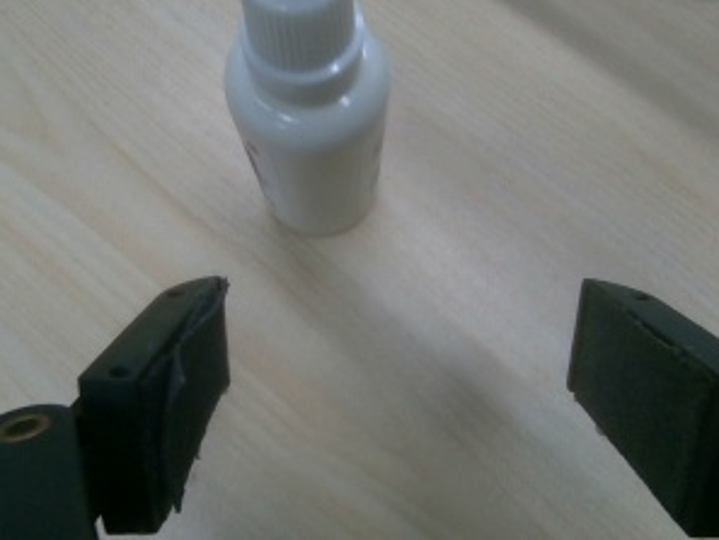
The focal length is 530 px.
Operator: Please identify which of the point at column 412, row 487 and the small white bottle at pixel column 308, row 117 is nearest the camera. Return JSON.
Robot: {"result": "small white bottle at pixel column 308, row 117"}
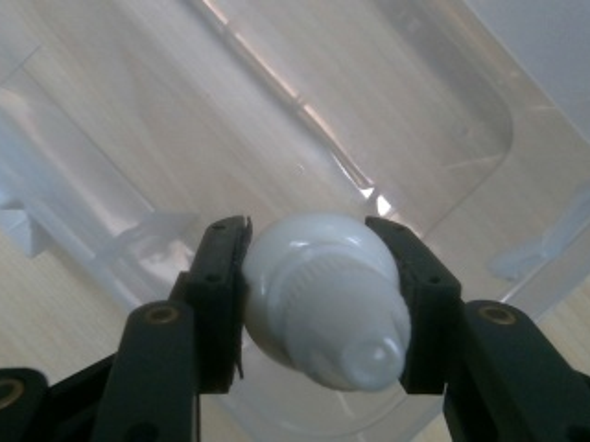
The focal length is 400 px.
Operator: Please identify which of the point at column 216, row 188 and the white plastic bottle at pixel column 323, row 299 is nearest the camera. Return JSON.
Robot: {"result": "white plastic bottle at pixel column 323, row 299"}
